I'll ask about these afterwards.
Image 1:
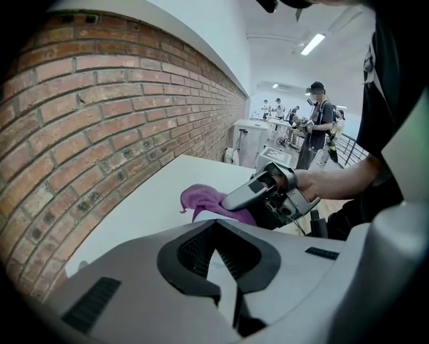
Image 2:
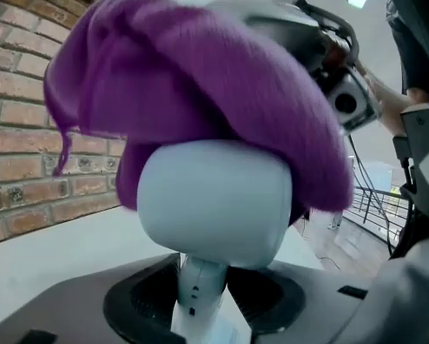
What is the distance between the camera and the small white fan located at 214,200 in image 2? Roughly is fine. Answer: approx. 47 mm
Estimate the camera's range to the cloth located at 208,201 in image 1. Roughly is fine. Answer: approx. 156 mm
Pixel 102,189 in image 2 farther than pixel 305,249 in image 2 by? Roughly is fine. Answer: approx. 66 mm
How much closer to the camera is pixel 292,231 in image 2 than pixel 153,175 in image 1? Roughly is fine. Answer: 90 mm
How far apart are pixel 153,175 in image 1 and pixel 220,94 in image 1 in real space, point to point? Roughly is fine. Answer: approx. 1165 mm
